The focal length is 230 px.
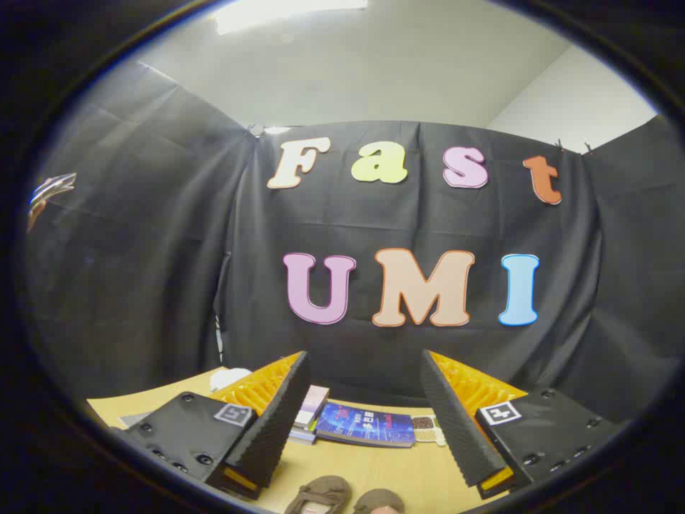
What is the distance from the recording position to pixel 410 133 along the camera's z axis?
874mm

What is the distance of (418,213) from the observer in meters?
0.813

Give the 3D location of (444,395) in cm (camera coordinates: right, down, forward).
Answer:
(4.6, 7.6, 8.5)

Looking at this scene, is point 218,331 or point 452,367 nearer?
point 452,367

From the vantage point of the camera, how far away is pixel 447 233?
770 millimetres

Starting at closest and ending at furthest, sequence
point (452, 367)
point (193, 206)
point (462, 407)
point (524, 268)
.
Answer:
point (462, 407), point (452, 367), point (524, 268), point (193, 206)

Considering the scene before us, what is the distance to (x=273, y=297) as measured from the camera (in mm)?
946

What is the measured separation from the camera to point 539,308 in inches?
24.13

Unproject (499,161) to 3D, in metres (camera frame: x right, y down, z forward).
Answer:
(0.637, -0.476, 0.745)

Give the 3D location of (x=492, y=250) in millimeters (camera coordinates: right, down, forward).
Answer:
(531, -30, 712)

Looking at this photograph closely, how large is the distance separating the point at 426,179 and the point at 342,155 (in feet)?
1.287

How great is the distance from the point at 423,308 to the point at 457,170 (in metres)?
0.634

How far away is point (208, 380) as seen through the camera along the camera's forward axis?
686mm

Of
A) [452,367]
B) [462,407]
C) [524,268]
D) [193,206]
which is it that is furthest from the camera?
[193,206]

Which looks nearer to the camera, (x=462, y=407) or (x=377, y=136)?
(x=462, y=407)

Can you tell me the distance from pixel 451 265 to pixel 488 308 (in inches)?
8.99

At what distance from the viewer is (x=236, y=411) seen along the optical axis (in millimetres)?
63

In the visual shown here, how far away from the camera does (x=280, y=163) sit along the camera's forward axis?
1.050m

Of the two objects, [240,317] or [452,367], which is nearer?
[452,367]

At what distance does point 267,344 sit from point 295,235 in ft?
1.797

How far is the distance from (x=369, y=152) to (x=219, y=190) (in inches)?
27.70

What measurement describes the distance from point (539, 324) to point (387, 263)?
64.7 cm

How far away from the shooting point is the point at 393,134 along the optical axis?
900 millimetres
